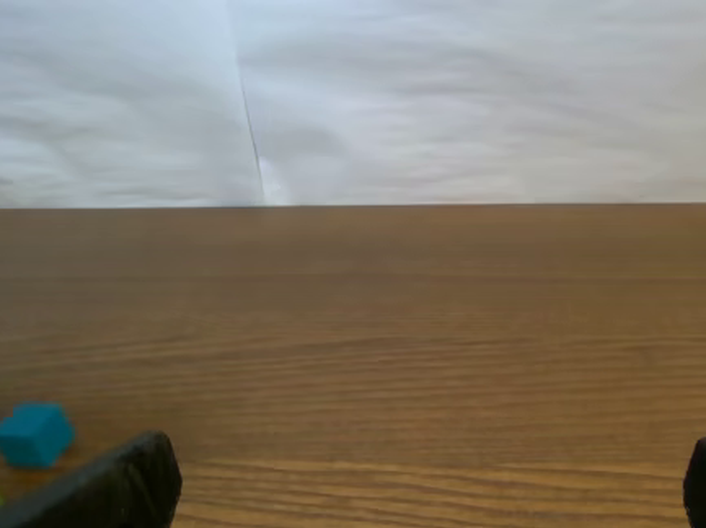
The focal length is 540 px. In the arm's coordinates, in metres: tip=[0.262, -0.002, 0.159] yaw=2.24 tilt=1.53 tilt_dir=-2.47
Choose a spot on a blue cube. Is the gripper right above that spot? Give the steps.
Blue cube: at (33, 435)
Where the gripper would land: below the image
Gap right in the image ≈ -0.239 m
Gap up in the image ≈ 0.151 m
Image right, in the arm's axes = (cos(yaw), sin(yaw)) = (cos(2.24), sin(2.24)) = (-0.620, 0.784)
Image up, in the arm's axes = (-sin(yaw), cos(yaw)) = (-0.784, -0.620)
Move = gap right × image right + gap up × image up = -0.239 × (-0.620, 0.784) + 0.151 × (-0.784, -0.620) = (0.030, -0.281) m
Target = tip + move = (0.262, -0.002) + (0.030, -0.281) = (0.292, -0.283) m
Distance to move = √(0.030² + (-0.281)²) = 0.283 m
Lined up (within 0.02 m)? 0.283 ≥ 0.02, so no
